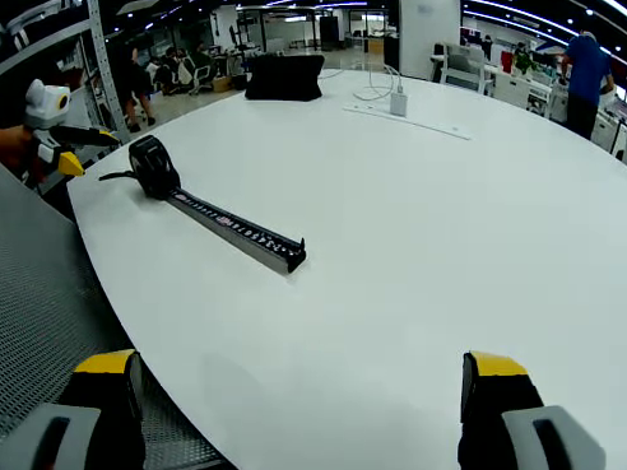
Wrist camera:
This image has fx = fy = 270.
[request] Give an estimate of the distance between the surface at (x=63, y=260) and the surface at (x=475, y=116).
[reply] 913 millimeters or so.
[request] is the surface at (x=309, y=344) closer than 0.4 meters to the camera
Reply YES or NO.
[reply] YES
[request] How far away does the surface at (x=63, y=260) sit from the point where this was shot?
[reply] 237 millimeters or so.
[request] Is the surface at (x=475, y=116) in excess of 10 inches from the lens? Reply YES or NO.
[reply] YES
